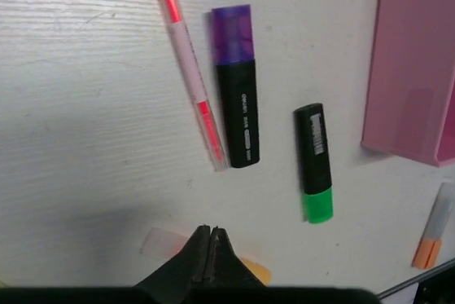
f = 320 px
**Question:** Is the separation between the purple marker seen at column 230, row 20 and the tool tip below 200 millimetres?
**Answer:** yep

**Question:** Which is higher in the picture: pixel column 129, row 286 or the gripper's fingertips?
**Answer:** In the picture, the gripper's fingertips appear higher than pixel column 129, row 286.

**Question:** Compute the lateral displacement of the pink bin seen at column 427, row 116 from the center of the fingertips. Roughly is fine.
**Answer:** Probably 16 centimetres to the right.

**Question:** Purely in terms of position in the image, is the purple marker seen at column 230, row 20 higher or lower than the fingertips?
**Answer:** The purple marker seen at column 230, row 20 is higher in the image.

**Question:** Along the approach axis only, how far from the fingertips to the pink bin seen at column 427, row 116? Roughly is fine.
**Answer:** Something like 12 centimetres.

